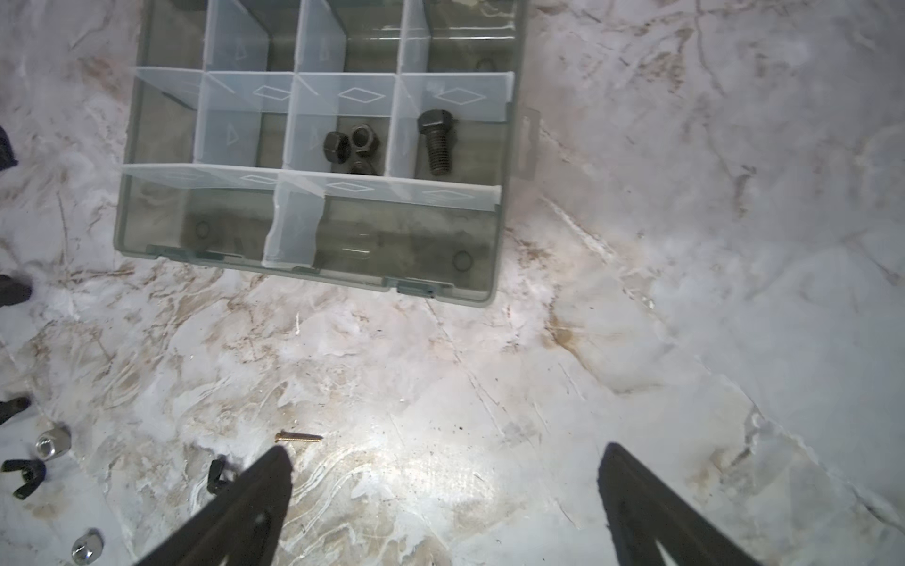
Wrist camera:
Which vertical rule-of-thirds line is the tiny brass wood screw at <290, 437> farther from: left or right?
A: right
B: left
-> A
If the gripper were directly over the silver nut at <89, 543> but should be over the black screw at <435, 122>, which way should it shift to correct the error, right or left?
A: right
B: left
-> A
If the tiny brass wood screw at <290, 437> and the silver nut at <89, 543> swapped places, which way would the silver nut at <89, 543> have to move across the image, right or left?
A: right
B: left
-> A
